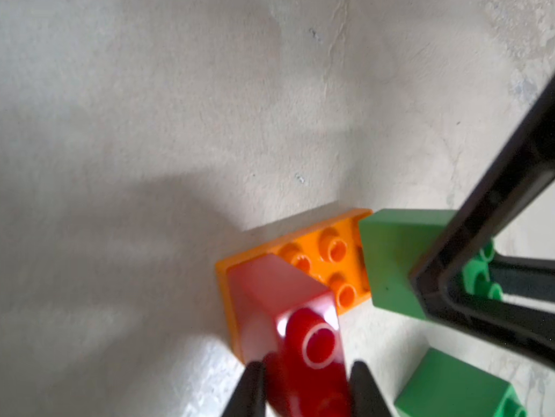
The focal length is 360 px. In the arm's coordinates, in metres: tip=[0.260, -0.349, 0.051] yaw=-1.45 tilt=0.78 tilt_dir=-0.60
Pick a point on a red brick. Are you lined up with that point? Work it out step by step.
Red brick: at (286, 310)
Going straight down, the gripper lands at: (310, 381)
Offset right in the image: about -0.013 m
Offset up in the image: about 0.021 m
Image right, in the arm's axes = (cos(yaw), sin(yaw)) = (cos(-1.45), sin(-1.45)) = (0.121, -0.993)
Image up, in the arm's axes = (-sin(yaw), cos(yaw)) = (0.993, 0.121)
Move = offset right * image right + offset up * image up = -0.013 * (0.121, -0.993) + 0.021 * (0.993, 0.121) = (0.019, 0.015) m
New position = tip + move = (0.260, -0.349) + (0.019, 0.015) = (0.279, -0.334) m
Length of the move = sqrt(0.019^2 + 0.015^2) = 0.024 m
Lined up (within 0.02 m)? 0.024 >= 0.02, so no
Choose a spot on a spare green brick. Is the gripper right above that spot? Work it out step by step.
Spare green brick: at (459, 411)
Going straight down, the gripper lands at: (310, 381)
Offset right in the image: about 0.071 m
Offset up in the image: about -0.029 m
Image right, in the arm's axes = (cos(yaw), sin(yaw)) = (cos(-1.45), sin(-1.45)) = (0.121, -0.993)
Image up, in the arm's axes = (-sin(yaw), cos(yaw)) = (0.993, 0.121)
Move = offset right * image right + offset up * image up = 0.071 * (0.121, -0.993) + (-0.029) * (0.993, 0.121) = (-0.020, -0.074) m
New position = tip + move = (0.260, -0.349) + (-0.020, -0.074) = (0.240, -0.423) m
Length of the move = sqrt((-0.020)^2 + (-0.074)^2) = 0.077 m
Lined up (within 0.02 m)? 0.077 >= 0.02, so no
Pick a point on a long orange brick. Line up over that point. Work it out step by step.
Long orange brick: at (328, 249)
Going straight down, the gripper lands at: (310, 381)
Offset right in the image: about 0.021 m
Offset up in the image: about 0.030 m
Image right, in the arm's axes = (cos(yaw), sin(yaw)) = (cos(-1.45), sin(-1.45)) = (0.121, -0.993)
Image up, in the arm's axes = (-sin(yaw), cos(yaw)) = (0.993, 0.121)
Move = offset right * image right + offset up * image up = 0.021 * (0.121, -0.993) + 0.030 * (0.993, 0.121) = (0.032, -0.017) m
New position = tip + move = (0.260, -0.349) + (0.032, -0.017) = (0.292, -0.366) m
Length of the move = sqrt(0.032^2 + (-0.017)^2) = 0.036 m
Lined up before moving (within 0.02 m)? 0.036 >= 0.02, so no
